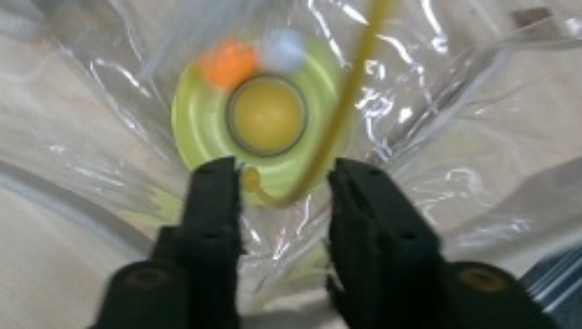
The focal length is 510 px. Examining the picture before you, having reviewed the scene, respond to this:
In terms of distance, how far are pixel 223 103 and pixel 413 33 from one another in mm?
127

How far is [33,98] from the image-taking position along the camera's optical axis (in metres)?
0.255

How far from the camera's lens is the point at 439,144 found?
1.046 feet

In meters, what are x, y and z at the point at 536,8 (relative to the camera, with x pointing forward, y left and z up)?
(0.320, -0.147, 0.095)

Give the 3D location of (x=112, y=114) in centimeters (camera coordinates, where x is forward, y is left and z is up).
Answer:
(26.7, 9.8, 2.7)

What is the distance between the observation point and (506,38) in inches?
12.41

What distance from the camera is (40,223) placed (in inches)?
10.52

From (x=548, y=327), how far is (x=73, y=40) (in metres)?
0.255

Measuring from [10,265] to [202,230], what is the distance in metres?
0.242

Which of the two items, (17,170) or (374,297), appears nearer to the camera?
(374,297)

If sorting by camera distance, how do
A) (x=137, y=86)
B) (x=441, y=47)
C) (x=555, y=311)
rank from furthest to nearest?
(x=555, y=311)
(x=441, y=47)
(x=137, y=86)

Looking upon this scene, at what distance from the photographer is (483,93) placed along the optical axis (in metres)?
0.321

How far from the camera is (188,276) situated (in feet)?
0.251

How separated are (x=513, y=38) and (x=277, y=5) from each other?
0.147 metres

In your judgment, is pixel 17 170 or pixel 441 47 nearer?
pixel 17 170

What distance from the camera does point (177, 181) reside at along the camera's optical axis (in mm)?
282

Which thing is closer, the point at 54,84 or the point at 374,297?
the point at 374,297

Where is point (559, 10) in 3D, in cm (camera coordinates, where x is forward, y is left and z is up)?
(32.4, -16.2, 9.4)

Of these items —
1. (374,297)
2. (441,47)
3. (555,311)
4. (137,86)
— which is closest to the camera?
(374,297)

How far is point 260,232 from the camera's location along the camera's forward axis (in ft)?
0.971

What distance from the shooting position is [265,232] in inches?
11.68

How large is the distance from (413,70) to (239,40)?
4.08 inches

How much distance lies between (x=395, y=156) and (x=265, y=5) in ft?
0.378
